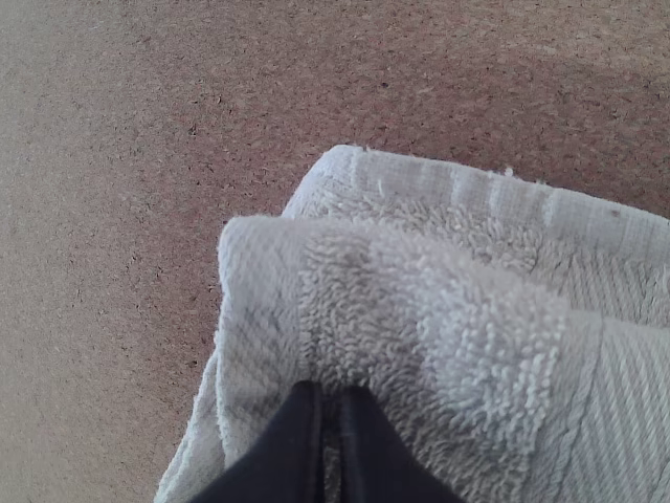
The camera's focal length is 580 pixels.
### Need the camera-distance difference: the spot at <146, 67> minus the spot at <620, 178>. (in inches)
2.0 inches

### Need the camera-distance difference: the spot at <77, 328> minus the spot at <304, 355>. (in inches)
2.7 inches

### Need the camera-distance difference: the spot at <45, 116> minus the spot at <549, 55>. (in inches)
2.6 inches

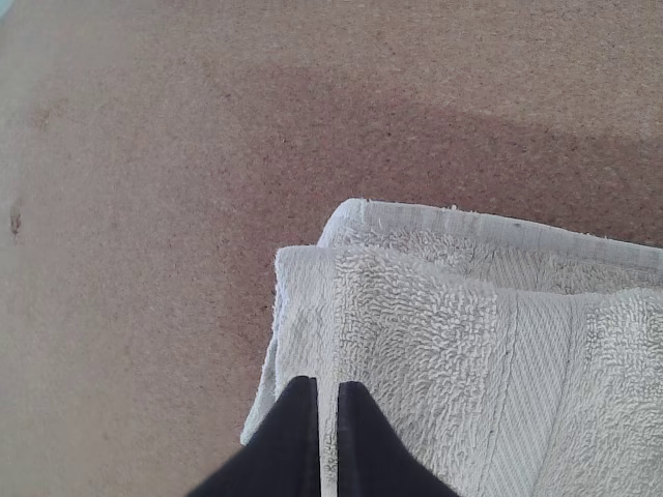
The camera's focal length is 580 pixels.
### Need the camera-distance difference: the spot at <20, 231> minus the spot at <190, 480>. (in inches)
2.5 inches

### Need the camera-distance difference: the spot at <226, 313> minus the spot at <552, 100>. (in inches)
2.0 inches

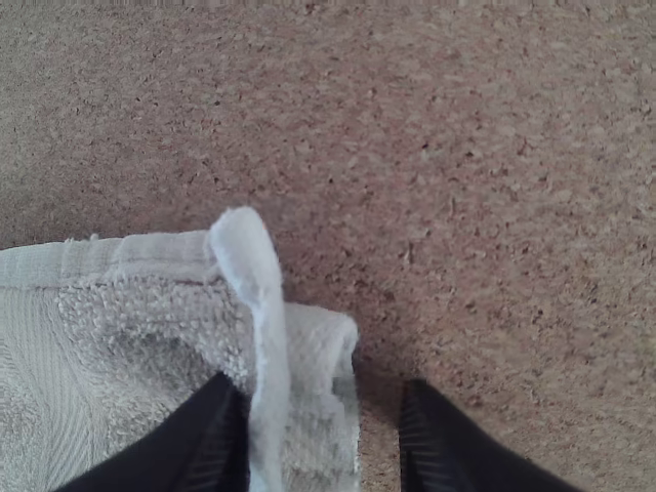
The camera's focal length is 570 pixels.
### Need the camera-distance difference: the spot at <493, 377> minus the spot at <421, 415>. (in inches)
0.9 inches

### Need the camera-distance difference: the spot at <72, 161> minus the spot at <362, 216>. (in inches)
0.8 inches

